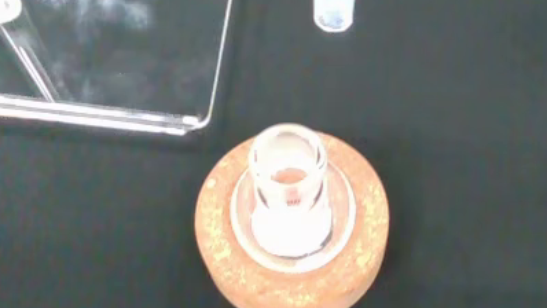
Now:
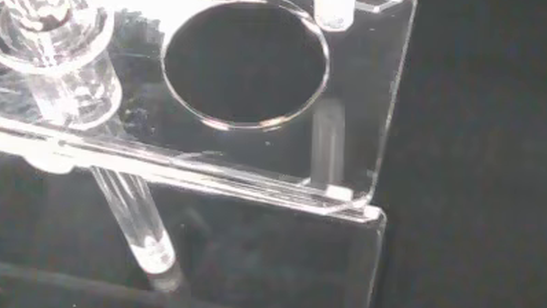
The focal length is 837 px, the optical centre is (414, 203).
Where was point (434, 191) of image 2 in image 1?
out of view
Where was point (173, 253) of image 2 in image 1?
[19, 4]
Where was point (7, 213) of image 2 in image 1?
out of view
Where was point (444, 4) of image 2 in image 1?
out of view
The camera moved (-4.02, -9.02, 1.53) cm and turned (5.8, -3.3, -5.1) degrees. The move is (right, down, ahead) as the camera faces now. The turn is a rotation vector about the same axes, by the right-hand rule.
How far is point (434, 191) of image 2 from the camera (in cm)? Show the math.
In image 1: out of view, so can't triangulate
Depth ≈ 42.6 cm
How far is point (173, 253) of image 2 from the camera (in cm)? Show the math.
In image 1: (19, 4)
Lens distortion: small
Without the rotation = (19, 4) rotated by (-5.8, 3.3, 5.1) degrees = (98, 65)
Disparity in y = 65 − 253 = -188 px
Pixels from centre = 65 − 203 = -138 px
Depth = (focal length × move down − pixels from centre × move ahead) ÷ disparity = (837 × (-9.02) − (-138) × 1.53) ÷ (-188) = (-7549.74 − (-211.14)) ÷ (-188) = -7338.6 ÷ (-188) = 39.0 cm
